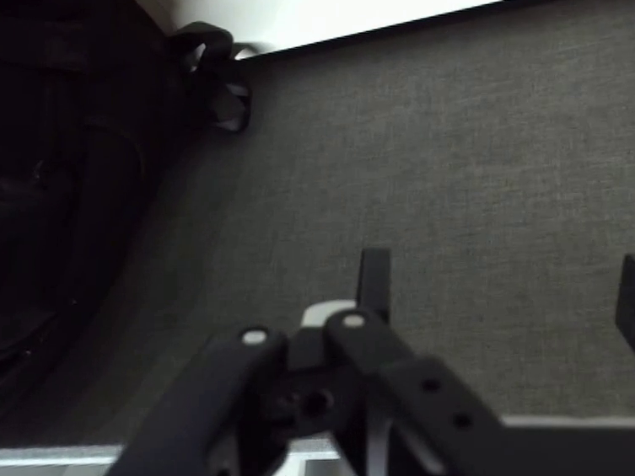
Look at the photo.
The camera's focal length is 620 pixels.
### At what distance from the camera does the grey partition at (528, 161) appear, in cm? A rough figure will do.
It's 51 cm away.

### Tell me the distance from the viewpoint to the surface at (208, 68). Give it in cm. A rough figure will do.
69 cm from the camera.

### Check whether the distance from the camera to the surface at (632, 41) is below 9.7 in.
No.

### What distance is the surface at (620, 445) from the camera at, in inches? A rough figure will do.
The depth is 3 in.

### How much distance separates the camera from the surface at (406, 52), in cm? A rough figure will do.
Around 62 cm.

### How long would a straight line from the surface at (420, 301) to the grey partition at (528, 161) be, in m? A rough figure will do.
approx 0.15 m

